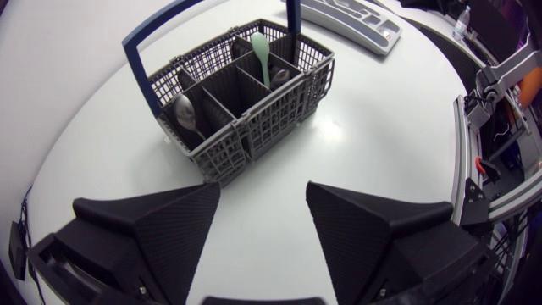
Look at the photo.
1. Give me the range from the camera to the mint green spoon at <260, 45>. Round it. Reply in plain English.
Depth: 9 inches.
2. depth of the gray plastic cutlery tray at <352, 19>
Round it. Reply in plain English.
18 inches, roughly.
